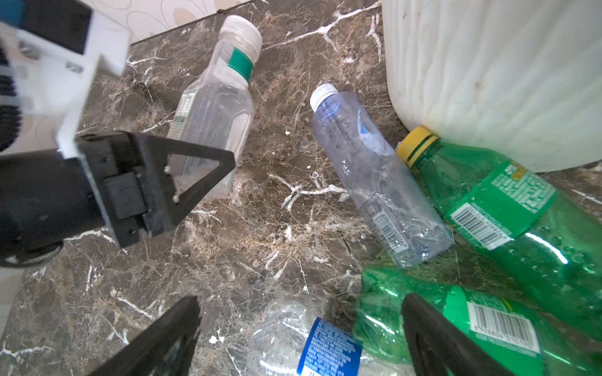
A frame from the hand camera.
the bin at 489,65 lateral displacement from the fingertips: right 9.1 centimetres
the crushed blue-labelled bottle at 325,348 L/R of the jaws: right
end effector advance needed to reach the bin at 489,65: 5.1 centimetres
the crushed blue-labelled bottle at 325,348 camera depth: 16.1 centimetres
